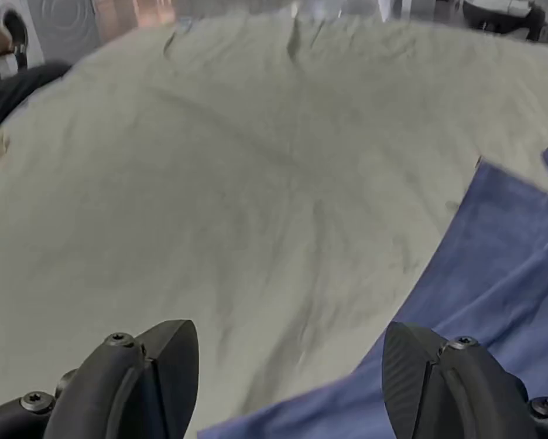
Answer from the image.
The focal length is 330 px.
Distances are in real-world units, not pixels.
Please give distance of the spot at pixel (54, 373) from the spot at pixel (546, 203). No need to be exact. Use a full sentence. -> In the real scene, the spot at pixel (54, 373) and the spot at pixel (546, 203) are separated by 571 mm, point to point.
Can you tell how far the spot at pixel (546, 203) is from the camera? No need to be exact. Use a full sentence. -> From the lens, the spot at pixel (546, 203) is about 326 mm away.
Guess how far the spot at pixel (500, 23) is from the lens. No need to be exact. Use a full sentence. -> The camera is separated from the spot at pixel (500, 23) by 1914 mm.
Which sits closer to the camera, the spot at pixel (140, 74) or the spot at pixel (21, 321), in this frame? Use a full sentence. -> In the comparison between the spot at pixel (140, 74) and the spot at pixel (21, 321), the closer to the camera is the spot at pixel (21, 321).
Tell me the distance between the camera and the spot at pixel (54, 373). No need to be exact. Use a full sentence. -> The distance between the lens and the spot at pixel (54, 373) is 250 mm.
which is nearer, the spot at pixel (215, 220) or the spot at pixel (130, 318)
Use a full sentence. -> Between the spot at pixel (215, 220) and the spot at pixel (130, 318), the one more in the foreground is the spot at pixel (130, 318).
